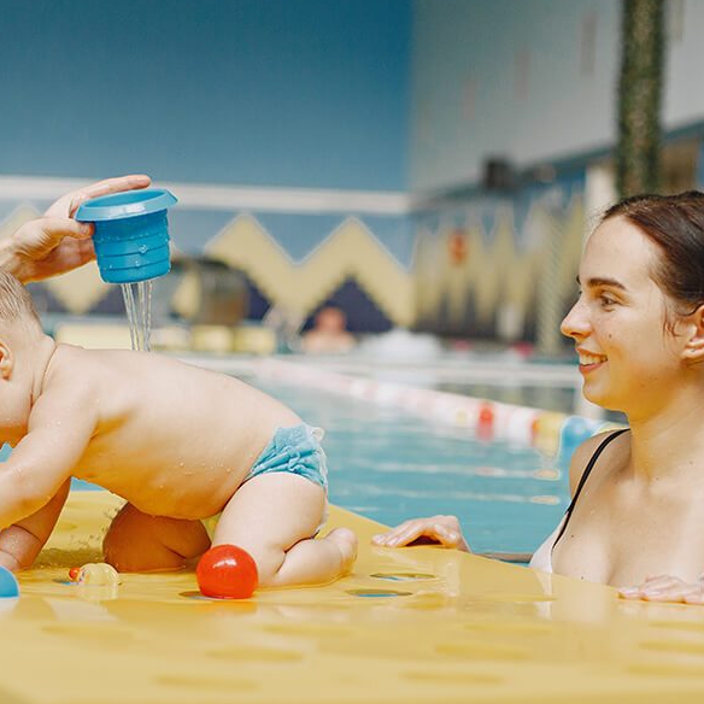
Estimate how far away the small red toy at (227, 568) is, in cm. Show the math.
Edges: (196, 572), (258, 572)
Real span ≈ 10.0 cm
Span in the image = 258 − 196 = 62 px
Focal length ≈ 1510 px
Depth = focal length × real span / span in the image = 1510 × 10.0 / 62 = 243.5 cm
